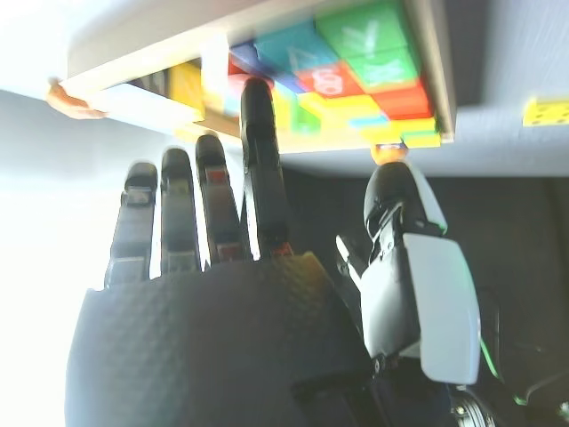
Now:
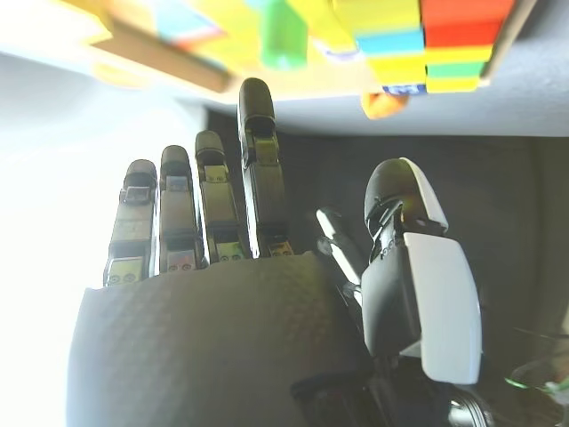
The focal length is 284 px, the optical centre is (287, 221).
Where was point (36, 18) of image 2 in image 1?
[171, 110]
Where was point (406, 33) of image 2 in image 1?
[374, 114]
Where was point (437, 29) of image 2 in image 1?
[391, 112]
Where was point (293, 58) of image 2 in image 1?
[310, 127]
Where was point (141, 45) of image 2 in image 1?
[212, 118]
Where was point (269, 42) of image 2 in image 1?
[295, 118]
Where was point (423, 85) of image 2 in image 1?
[403, 141]
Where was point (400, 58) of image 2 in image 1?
[377, 126]
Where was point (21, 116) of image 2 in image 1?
[115, 162]
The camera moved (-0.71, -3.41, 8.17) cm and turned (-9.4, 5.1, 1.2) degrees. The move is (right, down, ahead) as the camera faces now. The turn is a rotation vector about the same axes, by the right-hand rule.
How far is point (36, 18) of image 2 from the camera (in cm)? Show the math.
Same point in image 1: (171, 110)
Lens distortion: too large to triangulate
Depth ≈ 10.9 cm
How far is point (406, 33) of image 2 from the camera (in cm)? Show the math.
Same point in image 1: (374, 114)
Lens distortion: too large to triangulate
Depth ≈ 12.3 cm
